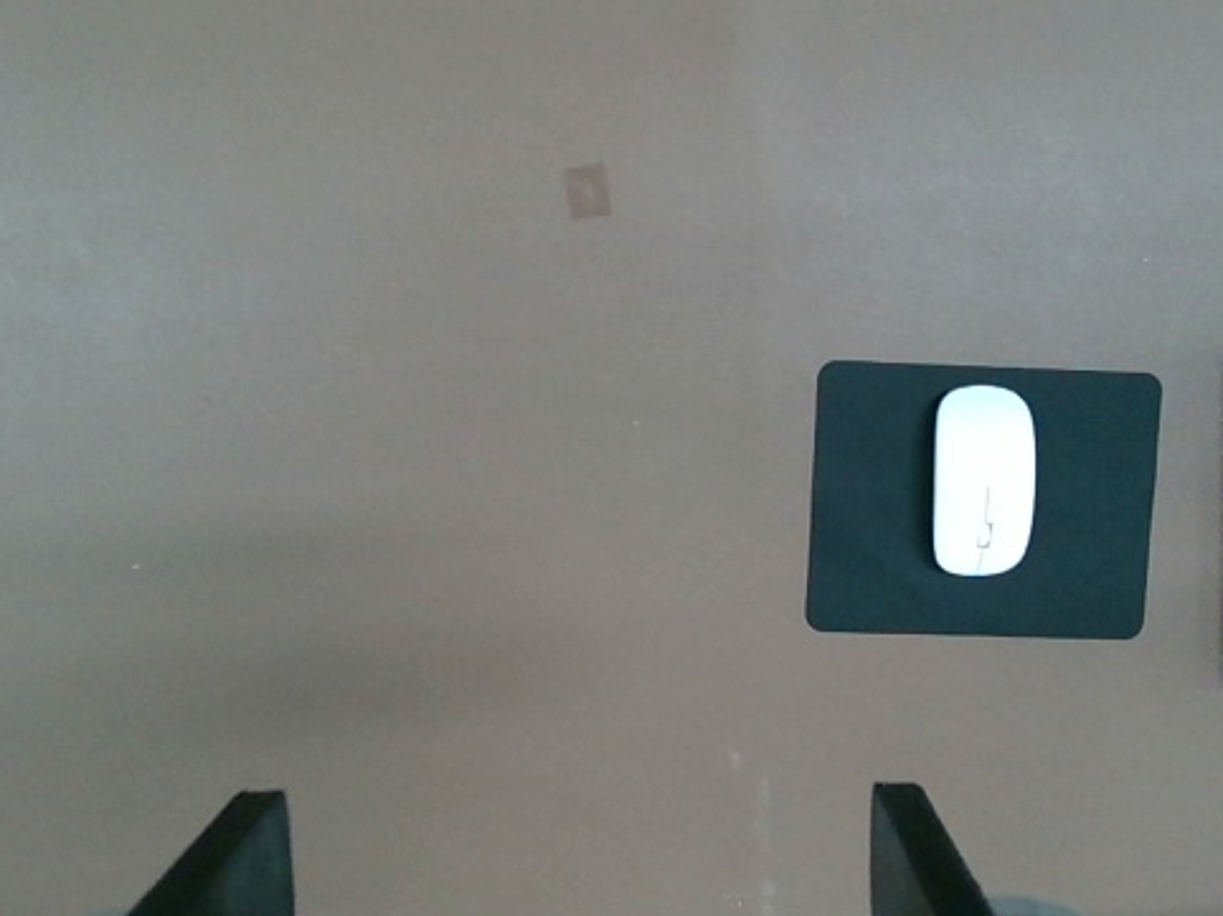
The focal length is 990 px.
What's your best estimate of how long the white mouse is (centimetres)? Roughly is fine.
11 cm, roughly.

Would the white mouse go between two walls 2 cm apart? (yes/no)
no

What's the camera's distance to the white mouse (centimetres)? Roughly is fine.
About 58 cm from the camera.

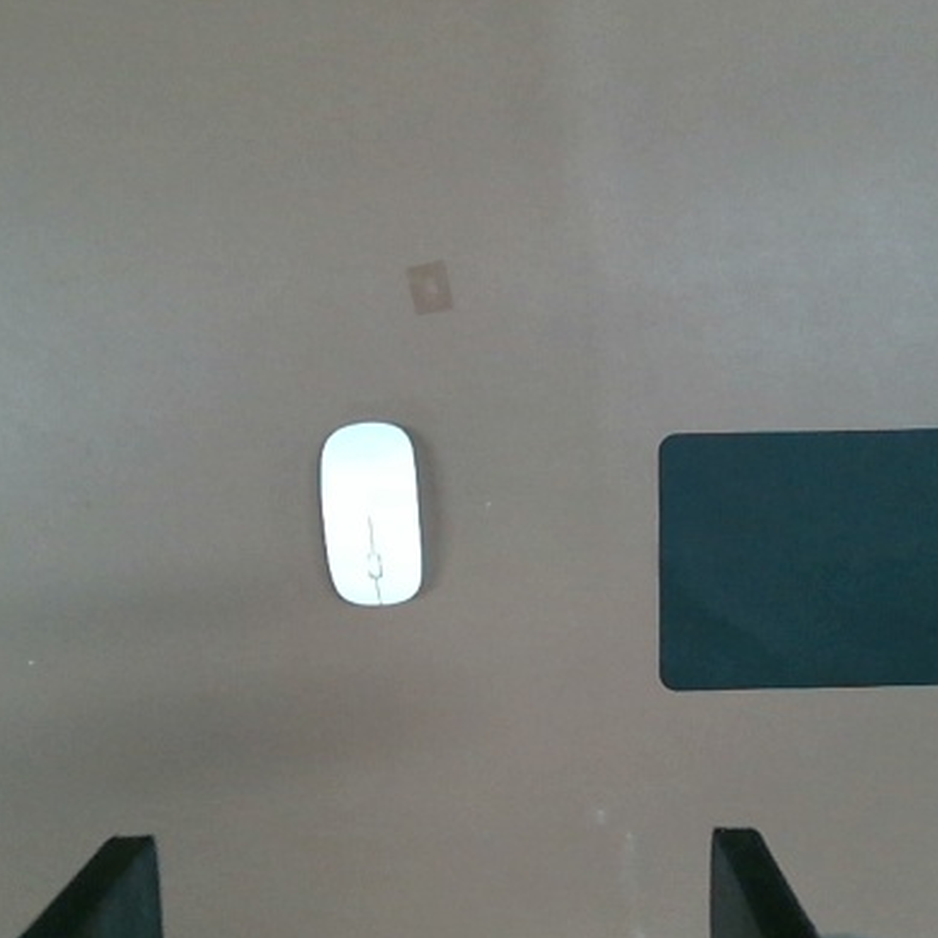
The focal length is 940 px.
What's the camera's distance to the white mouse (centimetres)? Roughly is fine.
About 57 cm from the camera.

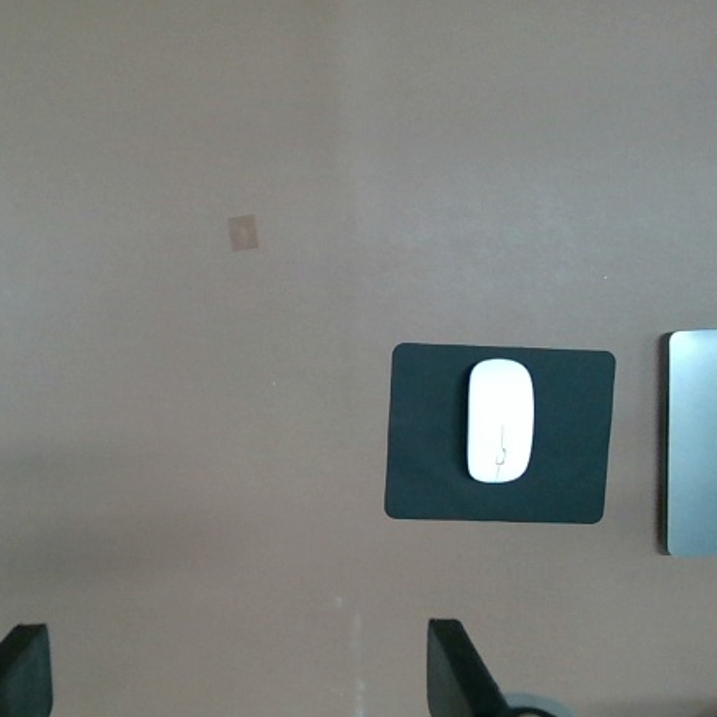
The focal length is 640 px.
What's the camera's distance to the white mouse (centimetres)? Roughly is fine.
About 58 cm from the camera.

